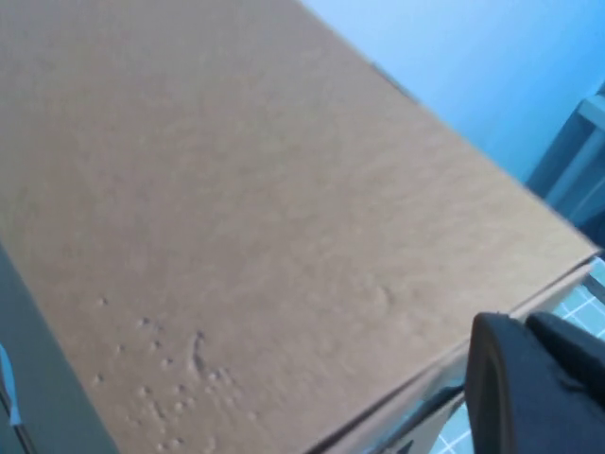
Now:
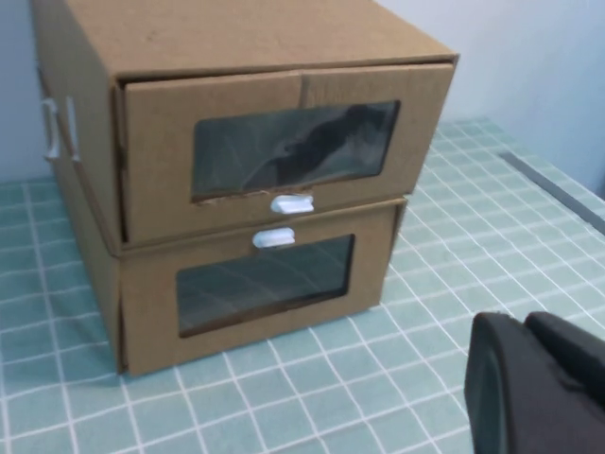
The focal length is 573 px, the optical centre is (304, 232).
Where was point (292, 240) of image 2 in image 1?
out of view
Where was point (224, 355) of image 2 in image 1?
out of view
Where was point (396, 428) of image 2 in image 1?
out of view
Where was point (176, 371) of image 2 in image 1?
out of view
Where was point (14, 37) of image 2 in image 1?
out of view
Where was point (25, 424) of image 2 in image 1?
out of view
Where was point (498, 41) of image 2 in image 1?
[462, 70]
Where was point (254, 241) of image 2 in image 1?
out of view
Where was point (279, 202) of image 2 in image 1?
out of view
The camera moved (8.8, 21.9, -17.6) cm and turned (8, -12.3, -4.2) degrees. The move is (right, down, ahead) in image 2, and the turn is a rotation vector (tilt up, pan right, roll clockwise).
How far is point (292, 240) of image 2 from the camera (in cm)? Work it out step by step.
Same point in image 1: out of view, so can't triangulate
Depth by eye ≈ 50.6 cm
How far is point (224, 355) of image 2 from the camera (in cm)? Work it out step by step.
Same point in image 1: out of view, so can't triangulate
Depth by eye ≈ 54.7 cm
